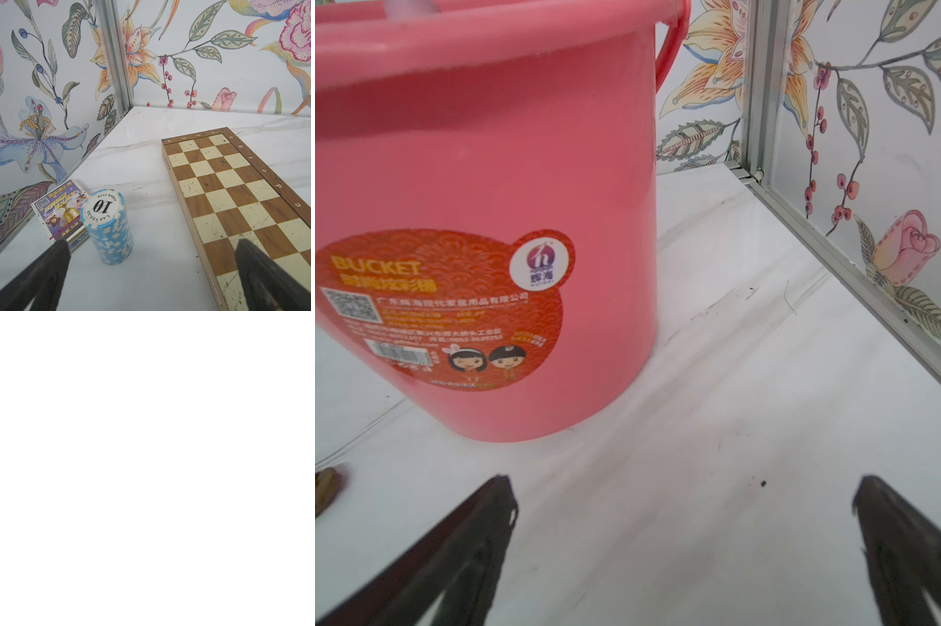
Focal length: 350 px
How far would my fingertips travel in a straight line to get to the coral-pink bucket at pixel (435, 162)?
10.9 cm

